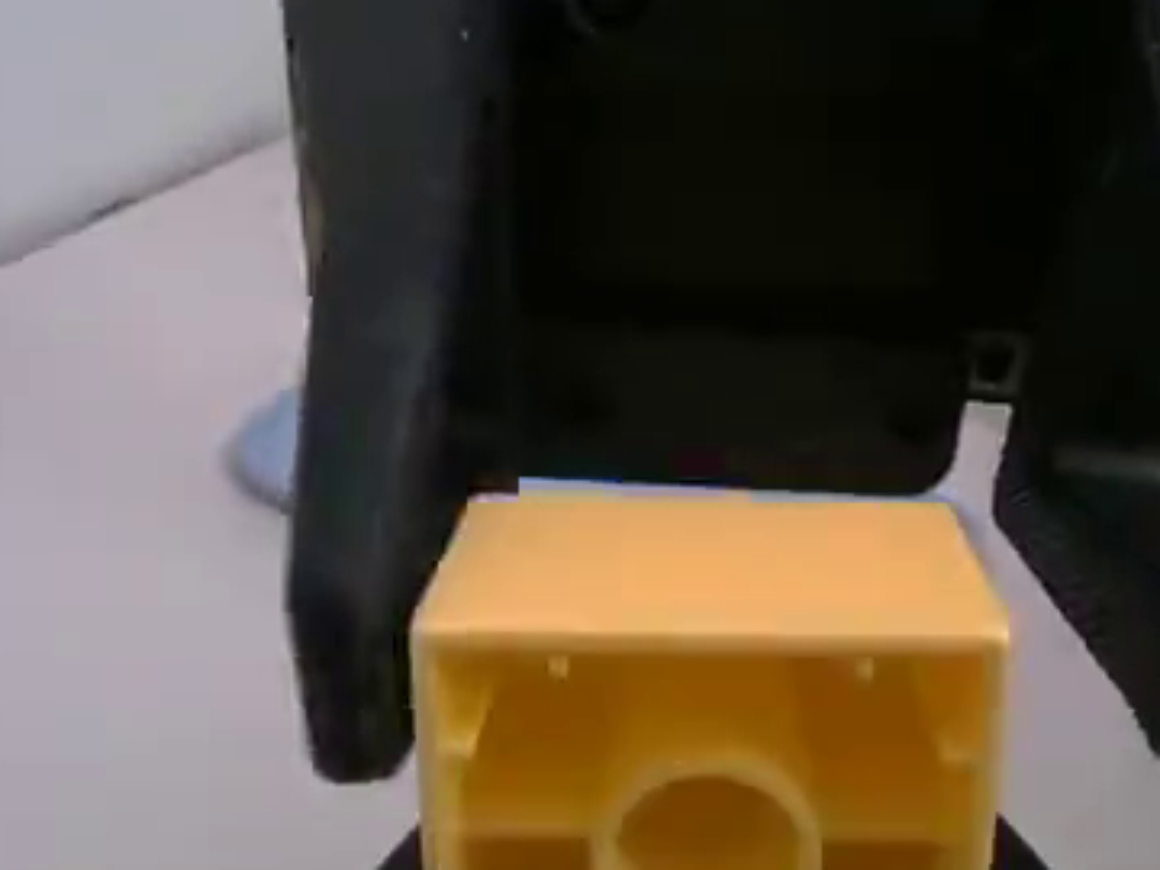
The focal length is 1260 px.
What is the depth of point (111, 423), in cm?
56.0
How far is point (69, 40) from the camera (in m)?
0.645
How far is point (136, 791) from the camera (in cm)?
40.5
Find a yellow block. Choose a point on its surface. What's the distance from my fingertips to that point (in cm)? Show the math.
Where the fingertips would meet: at (707, 868), depth ~ 9.5 cm
Yellow block: at (713, 713), depth ~ 6.9 cm
Forward = object depth - fingertip depth = 6.9 - 9.5 = -2.6 cm
Right of the fingertips ~ 0.0 cm
Down from the fingertips ~ -1.8 cm
Distance = sqrt(forward**2 + right**2 + down**2) = sqrt((-2.6)**2 + 0.0**2 + (-1.8)**2) = 3.2 cm
